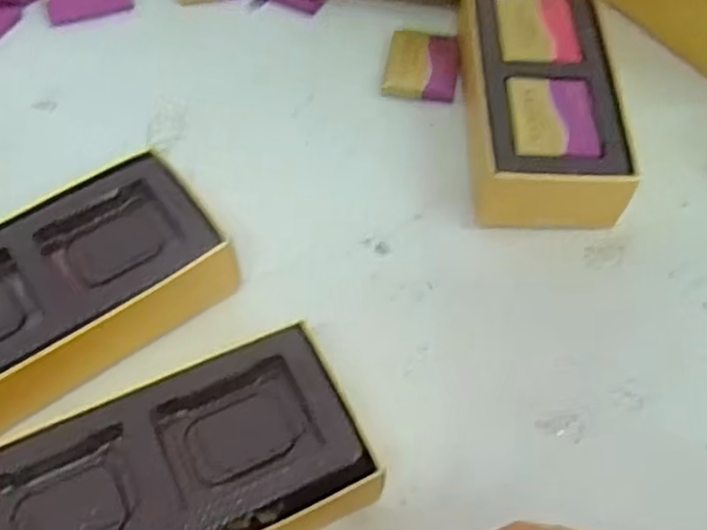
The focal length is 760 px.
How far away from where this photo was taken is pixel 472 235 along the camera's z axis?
0.294 metres

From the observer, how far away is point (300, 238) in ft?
0.970

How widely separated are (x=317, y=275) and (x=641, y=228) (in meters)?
0.127

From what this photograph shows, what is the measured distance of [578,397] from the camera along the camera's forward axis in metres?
0.256

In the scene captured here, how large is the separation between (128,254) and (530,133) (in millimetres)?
151

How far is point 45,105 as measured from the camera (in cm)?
33.3

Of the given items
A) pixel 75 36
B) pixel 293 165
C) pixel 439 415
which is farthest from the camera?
pixel 75 36

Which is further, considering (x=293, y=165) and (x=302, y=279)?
(x=293, y=165)

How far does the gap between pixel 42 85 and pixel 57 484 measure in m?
0.199

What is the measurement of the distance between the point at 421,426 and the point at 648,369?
82 millimetres

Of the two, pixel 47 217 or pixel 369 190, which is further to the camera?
pixel 369 190

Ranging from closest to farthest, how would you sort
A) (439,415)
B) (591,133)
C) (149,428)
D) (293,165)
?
(149,428), (439,415), (591,133), (293,165)

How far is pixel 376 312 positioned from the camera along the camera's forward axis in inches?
10.82

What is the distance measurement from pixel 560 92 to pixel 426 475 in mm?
154

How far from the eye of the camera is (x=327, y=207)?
0.304 meters

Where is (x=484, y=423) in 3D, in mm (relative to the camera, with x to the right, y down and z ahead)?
(43, 52, 250)

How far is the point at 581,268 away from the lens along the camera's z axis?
286 millimetres

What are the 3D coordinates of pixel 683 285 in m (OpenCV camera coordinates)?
(0.122, 0.008, 0.281)

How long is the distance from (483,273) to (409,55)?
117 mm

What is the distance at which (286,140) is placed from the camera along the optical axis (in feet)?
1.063

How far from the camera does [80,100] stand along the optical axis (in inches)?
13.21

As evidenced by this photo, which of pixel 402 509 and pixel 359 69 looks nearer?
pixel 402 509

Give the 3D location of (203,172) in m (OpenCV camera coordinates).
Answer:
(-0.062, -0.038, 0.313)
